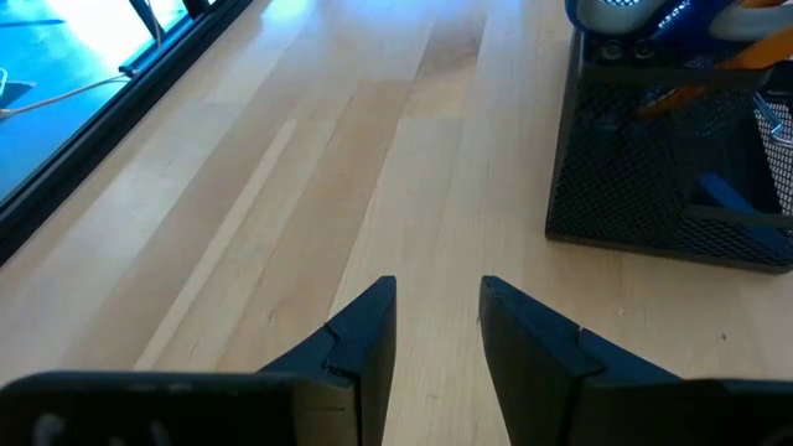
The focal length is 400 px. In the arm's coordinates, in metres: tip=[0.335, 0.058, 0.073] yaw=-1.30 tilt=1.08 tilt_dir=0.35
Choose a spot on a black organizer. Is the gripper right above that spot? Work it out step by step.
Black organizer: at (673, 183)
Going straight down, the gripper lands at: (452, 395)
Error right in the picture ~ 0.100 m
Error up in the picture ~ 0.067 m
Picture right, in the arm's axes = (cos(yaw), sin(yaw)) = (cos(-1.30), sin(-1.30)) = (0.267, -0.964)
Picture up, in the arm's axes = (-sin(yaw), cos(yaw)) = (0.964, 0.267)
Move = error right * picture right + error up * picture up = 0.100 * (0.267, -0.964) + 0.067 * (0.964, 0.267) = (0.091, -0.079) m
Goal = tip + move = (0.335, 0.058) + (0.091, -0.079) = (0.426, -0.021) m
Distance to move = sqrt(0.091**2 + (-0.079)**2) = 0.121 m
Lined up (within 0.02 m)? 0.121 >= 0.02, so no
